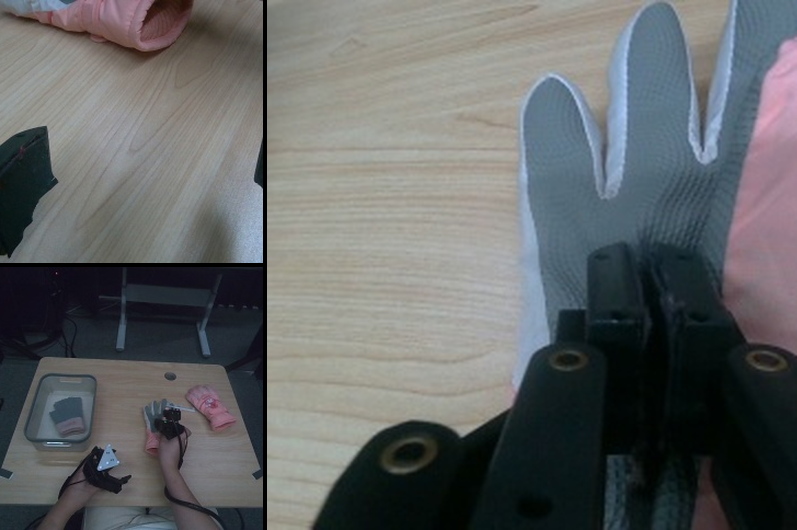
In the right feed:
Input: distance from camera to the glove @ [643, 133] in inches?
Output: 5.1
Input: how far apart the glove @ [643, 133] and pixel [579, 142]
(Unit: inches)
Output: 0.8
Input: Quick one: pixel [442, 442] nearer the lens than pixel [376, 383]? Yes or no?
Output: yes
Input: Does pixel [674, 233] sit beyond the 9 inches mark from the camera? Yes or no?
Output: no
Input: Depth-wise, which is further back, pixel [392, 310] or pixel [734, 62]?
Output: pixel [392, 310]
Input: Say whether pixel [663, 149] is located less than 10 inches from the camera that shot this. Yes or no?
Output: yes
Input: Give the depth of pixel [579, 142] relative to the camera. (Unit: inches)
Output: 5.5
